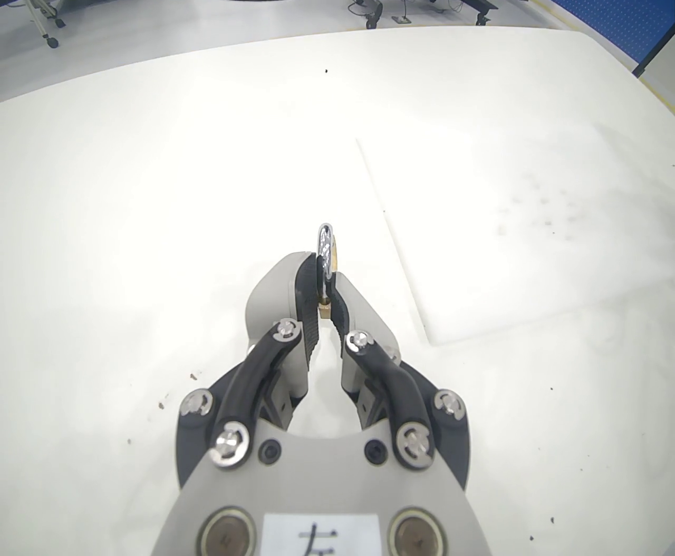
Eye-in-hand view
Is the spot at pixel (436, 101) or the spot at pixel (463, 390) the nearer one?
the spot at pixel (463, 390)
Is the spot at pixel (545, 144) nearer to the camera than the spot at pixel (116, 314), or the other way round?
the spot at pixel (116, 314)
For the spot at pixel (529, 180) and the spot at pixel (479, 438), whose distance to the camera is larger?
the spot at pixel (529, 180)
